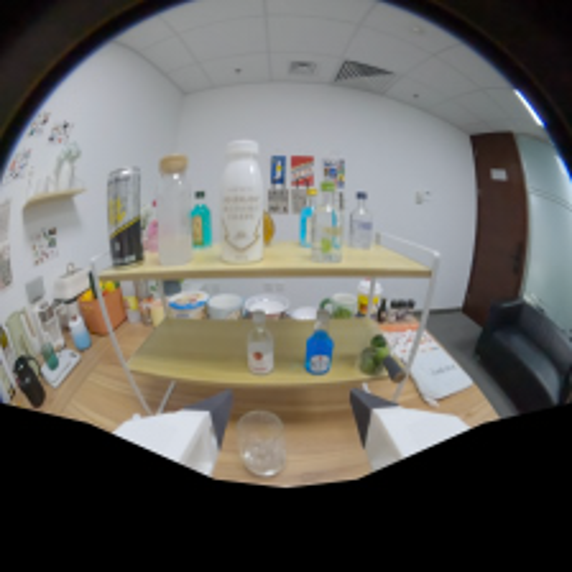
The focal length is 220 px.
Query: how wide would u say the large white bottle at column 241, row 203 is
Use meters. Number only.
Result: 0.044
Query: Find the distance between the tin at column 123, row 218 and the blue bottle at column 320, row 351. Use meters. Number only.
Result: 0.330
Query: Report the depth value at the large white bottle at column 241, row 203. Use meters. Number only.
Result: 0.231
